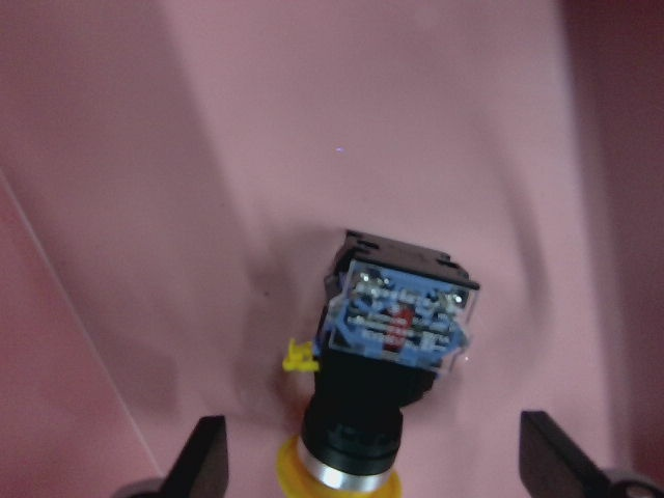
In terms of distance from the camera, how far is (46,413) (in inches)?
5.08

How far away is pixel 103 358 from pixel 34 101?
0.252ft

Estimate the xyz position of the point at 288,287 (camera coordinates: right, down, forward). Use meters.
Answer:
(-0.013, 0.011, 0.146)

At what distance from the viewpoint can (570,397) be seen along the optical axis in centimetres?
16.3

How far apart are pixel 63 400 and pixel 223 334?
4.7cm

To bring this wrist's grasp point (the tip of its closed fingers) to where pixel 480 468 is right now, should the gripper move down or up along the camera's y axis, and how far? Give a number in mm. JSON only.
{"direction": "down", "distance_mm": 20}

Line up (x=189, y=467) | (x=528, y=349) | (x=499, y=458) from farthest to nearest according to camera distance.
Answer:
(x=528, y=349), (x=499, y=458), (x=189, y=467)

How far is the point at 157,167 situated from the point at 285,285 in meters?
0.050

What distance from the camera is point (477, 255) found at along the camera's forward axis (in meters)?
0.145

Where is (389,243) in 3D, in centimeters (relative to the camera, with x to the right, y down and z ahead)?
(1.6, -0.2, 13.8)

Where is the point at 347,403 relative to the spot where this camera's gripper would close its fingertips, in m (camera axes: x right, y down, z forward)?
(-0.009, -0.018, -0.033)

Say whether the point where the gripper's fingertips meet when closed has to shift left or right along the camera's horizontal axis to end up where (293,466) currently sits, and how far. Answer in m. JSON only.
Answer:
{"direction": "left", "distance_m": 0.024}

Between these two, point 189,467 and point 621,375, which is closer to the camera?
point 189,467

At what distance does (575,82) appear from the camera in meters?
0.129

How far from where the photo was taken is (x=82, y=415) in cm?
14.0

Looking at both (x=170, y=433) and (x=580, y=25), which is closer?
(x=580, y=25)

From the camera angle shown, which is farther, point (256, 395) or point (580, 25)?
point (256, 395)

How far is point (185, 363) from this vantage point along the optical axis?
0.152m

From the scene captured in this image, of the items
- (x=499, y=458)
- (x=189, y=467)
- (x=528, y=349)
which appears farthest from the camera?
(x=528, y=349)

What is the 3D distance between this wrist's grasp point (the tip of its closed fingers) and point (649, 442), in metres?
0.101

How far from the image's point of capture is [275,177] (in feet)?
0.443

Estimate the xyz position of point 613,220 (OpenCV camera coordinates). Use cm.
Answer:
(8.3, -0.9, 14.2)

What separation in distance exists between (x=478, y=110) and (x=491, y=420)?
0.286 feet

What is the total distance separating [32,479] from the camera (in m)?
0.120

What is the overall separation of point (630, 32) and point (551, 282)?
7.2 centimetres

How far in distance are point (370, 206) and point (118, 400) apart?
10.1cm

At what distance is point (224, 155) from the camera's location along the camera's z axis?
13.2 centimetres
